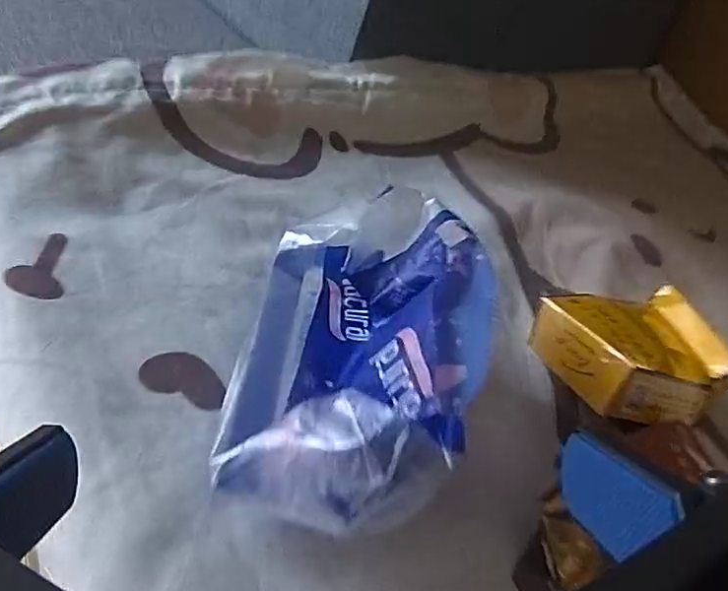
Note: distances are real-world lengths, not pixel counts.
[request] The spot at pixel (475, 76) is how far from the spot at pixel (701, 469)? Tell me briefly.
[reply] I get 0.287 meters.
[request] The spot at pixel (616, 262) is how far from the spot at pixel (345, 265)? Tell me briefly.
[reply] I get 0.191 meters.
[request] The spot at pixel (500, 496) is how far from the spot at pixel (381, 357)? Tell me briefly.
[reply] I get 0.072 meters.
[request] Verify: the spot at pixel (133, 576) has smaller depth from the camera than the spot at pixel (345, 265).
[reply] yes
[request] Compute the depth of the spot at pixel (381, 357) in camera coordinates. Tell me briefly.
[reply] Around 0.207 meters.
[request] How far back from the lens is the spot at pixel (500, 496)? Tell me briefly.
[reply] About 0.237 meters from the camera.
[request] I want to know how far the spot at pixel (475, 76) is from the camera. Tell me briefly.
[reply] Around 0.459 meters.
